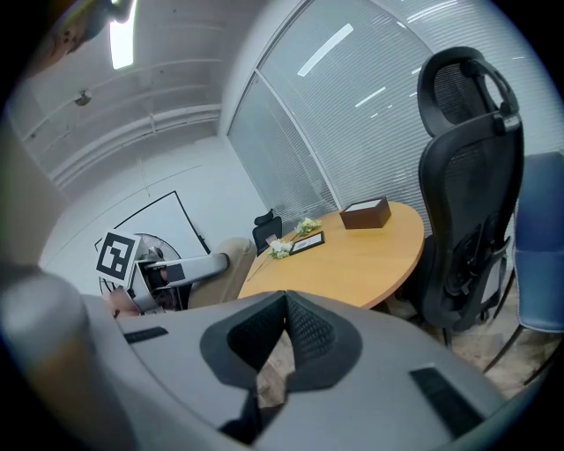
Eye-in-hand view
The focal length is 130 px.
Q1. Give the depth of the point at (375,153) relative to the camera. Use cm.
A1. 69.7

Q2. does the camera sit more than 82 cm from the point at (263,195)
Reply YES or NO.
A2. YES

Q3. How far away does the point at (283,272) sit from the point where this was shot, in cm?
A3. 56.7

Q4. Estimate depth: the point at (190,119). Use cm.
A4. 131.3

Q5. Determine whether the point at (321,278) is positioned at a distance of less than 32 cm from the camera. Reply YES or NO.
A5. NO

